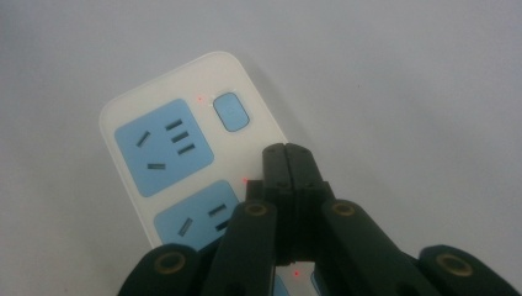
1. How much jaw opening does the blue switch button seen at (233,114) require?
1.1 centimetres
